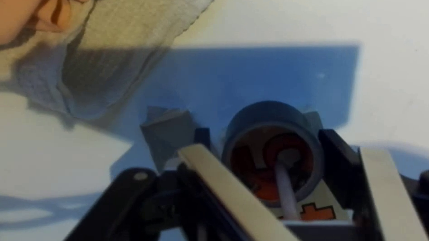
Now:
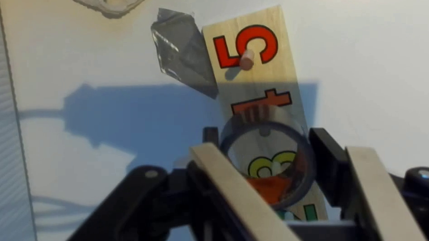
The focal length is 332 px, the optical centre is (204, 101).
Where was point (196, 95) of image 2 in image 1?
hidden
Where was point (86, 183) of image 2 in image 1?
out of view
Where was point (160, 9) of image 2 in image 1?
[149, 107]
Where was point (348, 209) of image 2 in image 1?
on the gripper
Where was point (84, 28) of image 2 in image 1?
[58, 132]
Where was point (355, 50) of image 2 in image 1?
[399, 138]
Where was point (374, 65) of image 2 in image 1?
[424, 154]
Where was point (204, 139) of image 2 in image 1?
on the gripper
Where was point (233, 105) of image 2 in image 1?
hidden
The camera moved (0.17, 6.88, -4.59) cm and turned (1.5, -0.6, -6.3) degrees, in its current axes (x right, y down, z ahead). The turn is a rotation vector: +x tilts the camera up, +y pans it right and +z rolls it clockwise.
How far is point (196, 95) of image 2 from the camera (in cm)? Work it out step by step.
Match in image 1: hidden, so can't triangulate
Depth: about 24.4 cm
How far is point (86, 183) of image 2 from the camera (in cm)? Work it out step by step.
Match in image 1: out of view, so can't triangulate
Depth: about 28.1 cm
